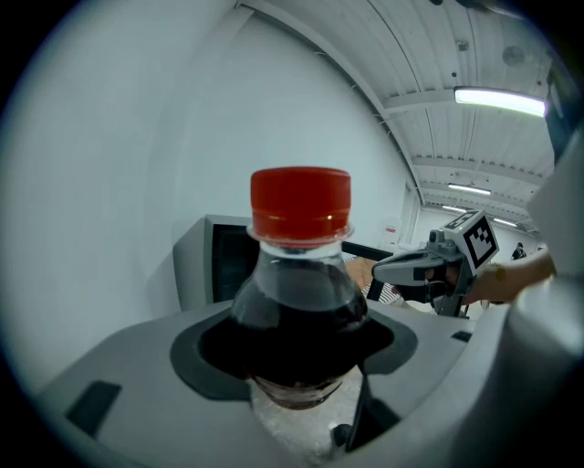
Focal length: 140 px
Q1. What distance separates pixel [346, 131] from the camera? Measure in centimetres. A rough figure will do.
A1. 118 centimetres

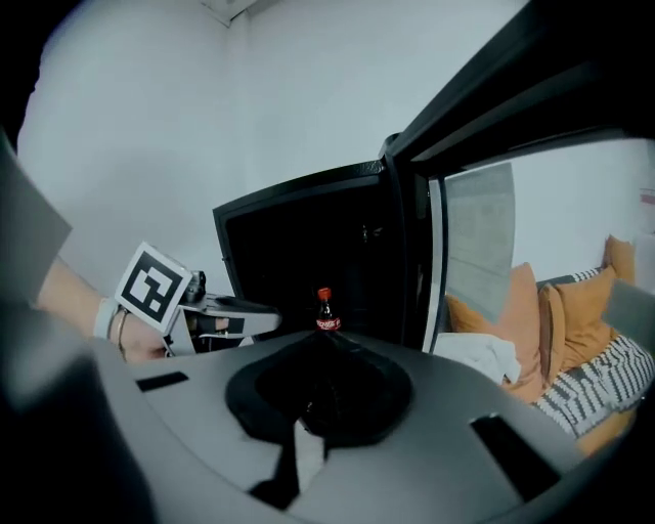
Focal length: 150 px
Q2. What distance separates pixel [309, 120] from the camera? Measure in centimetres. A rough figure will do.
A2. 47 centimetres

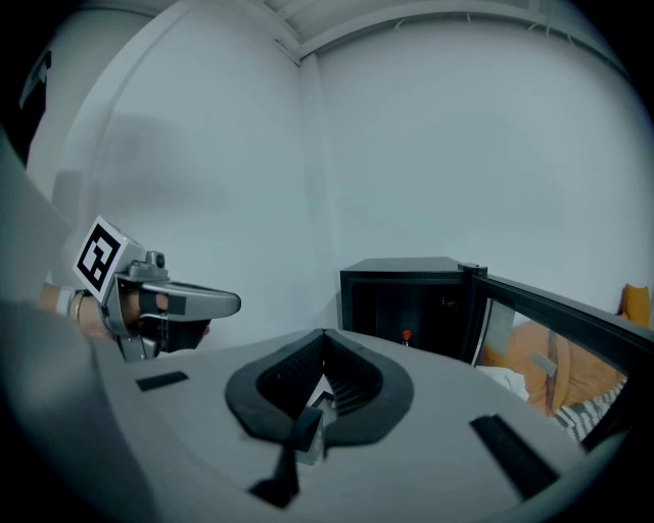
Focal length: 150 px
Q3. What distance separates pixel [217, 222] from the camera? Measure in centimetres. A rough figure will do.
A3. 46 centimetres

